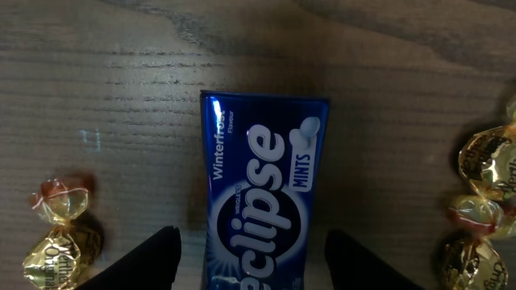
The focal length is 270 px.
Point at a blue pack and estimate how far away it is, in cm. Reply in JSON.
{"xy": [262, 129], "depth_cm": 7.8}
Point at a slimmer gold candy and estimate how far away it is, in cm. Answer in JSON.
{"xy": [60, 258], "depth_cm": 9.6}
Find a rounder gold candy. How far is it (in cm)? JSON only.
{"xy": [473, 266], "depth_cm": 10.1}
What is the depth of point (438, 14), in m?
0.094
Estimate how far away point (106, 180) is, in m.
0.105
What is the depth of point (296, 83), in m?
0.098
